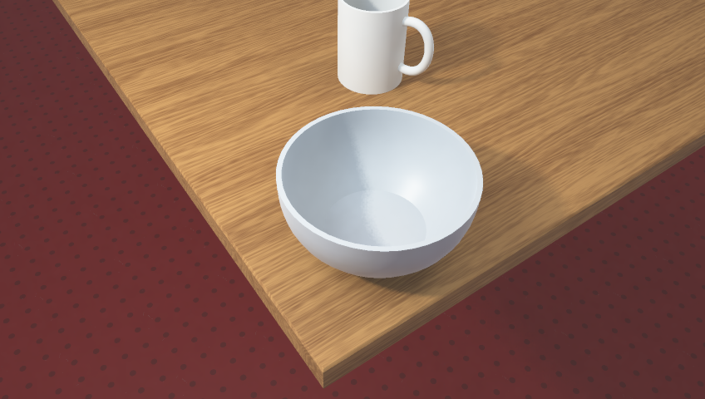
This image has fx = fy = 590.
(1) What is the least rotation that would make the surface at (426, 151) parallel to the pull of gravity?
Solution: 18°
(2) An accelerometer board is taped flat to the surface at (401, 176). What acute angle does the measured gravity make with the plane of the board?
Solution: 43°
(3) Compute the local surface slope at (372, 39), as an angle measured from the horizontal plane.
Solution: 90°
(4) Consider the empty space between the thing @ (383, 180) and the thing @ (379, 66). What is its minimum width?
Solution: 11.8 cm
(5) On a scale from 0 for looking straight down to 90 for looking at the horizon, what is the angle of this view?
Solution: 43°
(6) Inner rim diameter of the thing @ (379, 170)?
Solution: 15.6 cm
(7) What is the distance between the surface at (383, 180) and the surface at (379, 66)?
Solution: 15.2 cm
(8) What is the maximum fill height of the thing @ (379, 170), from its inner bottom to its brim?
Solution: 7.0 cm
